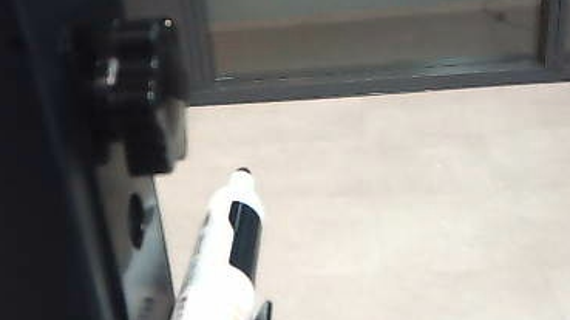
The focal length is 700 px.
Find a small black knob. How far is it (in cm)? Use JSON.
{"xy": [141, 78], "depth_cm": 9.2}
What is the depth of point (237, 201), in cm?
16.3
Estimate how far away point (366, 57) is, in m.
2.178
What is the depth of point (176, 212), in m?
1.727
